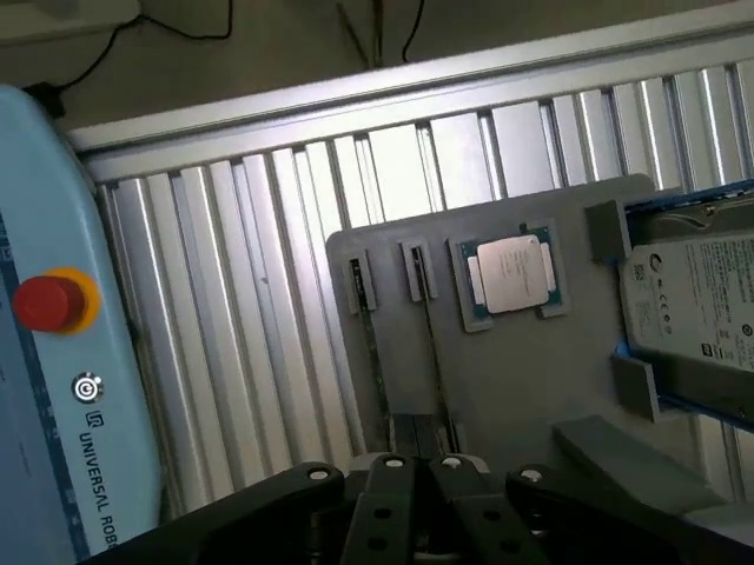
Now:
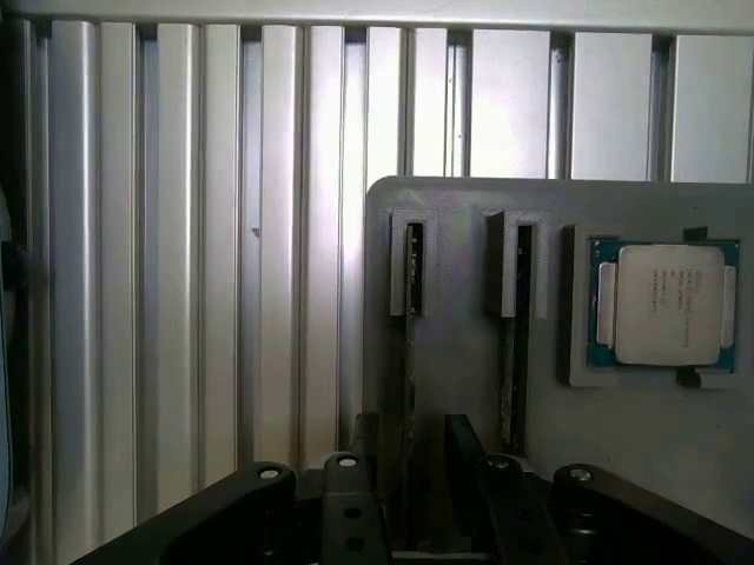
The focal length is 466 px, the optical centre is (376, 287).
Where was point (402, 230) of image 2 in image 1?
[347, 264]
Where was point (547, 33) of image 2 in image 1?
[412, 125]
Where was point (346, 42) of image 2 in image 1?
[295, 156]
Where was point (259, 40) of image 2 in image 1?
[242, 165]
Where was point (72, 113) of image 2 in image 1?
[140, 234]
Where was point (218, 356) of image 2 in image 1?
[257, 360]
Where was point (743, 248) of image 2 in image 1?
[550, 231]
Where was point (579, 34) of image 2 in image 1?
[432, 122]
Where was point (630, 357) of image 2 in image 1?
[498, 308]
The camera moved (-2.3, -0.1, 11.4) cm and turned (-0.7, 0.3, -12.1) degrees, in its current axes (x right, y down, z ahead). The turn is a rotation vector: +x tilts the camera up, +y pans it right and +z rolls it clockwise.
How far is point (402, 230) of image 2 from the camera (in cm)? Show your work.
In image 1: (347, 264)
Lens distortion: small
With the camera's turn undone = (347, 264) rotated by (0.7, -0.3, 12.1) degrees = (351, 252)
Parallax in x = 351 − 402 = -51 px
Pixels from centre = 351 − 376 = -25 px
Depth = (focal length × move right − pixels from centre × move ahead) ÷ parallax = (466 × (-2.3) − (-25) × 11.4) ÷ (-51) = (-1071.8 − (-285)) ÷ (-51) = -786.8 ÷ (-51) = 15.4 cm
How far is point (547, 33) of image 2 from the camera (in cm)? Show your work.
In image 1: (412, 125)
Lens distortion: small
With the camera's turn undone = (412, 125) rotated by (0.7, -0.3, 12.1) degrees = (444, 130)
Parallax in x = 444 − 547 = -103 px
Pixels from centre = 444 − 376 = 68 px
Depth = (focal length × move right − pixels from centre × move ahead) ÷ parallax = (466 × (-2.3) − 68 × 11.4) ÷ (-103) = (-1071.8 − 775.2) ÷ (-103) = -1847 ÷ (-103) = 17.9 cm
